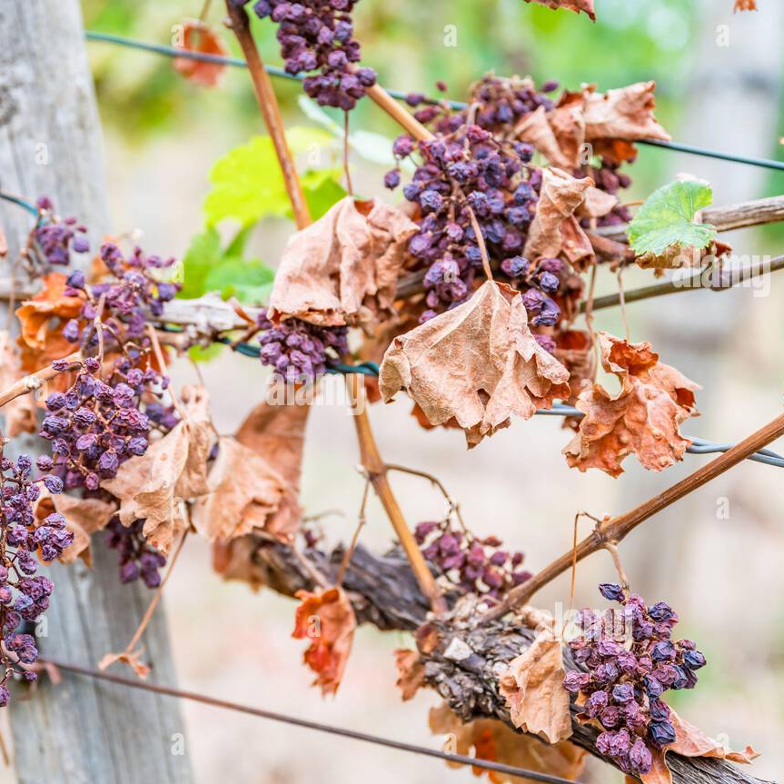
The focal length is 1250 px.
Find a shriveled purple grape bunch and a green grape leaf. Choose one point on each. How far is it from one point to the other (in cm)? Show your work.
Shriveled purple grape bunch: pixel (0, 562), depth ≈ 65.7 cm
Green grape leaf: pixel (263, 180), depth ≈ 94.2 cm
Gap across the image ≈ 28.8 cm
Depth gap = 94.2 - 65.7 = 28.5 cm
Distance = sqrt(gap across the image^2 + depth gap^2) = sqrt(28.8^2 + 28.5^2) = 40.5 cm
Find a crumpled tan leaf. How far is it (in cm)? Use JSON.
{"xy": [476, 365], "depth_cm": 71.5}
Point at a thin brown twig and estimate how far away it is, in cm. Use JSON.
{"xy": [696, 479], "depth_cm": 69.6}
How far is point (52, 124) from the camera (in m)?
0.91
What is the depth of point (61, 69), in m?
0.91
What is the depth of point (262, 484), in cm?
81.9
